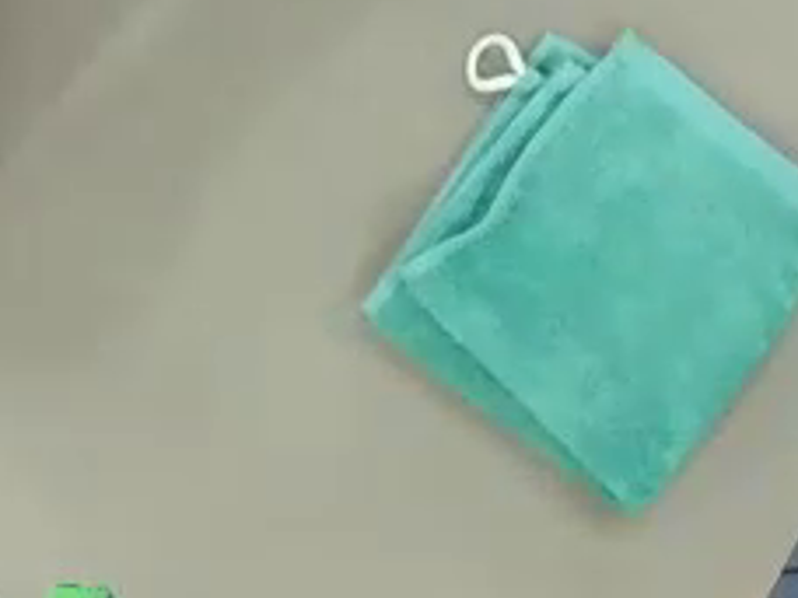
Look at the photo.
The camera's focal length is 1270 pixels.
> Quick check: width of the mint-green towel near (x=617, y=250)? A rough figure will do. Answer in a sentence.
The mint-green towel near (x=617, y=250) measures 0.18 m across.
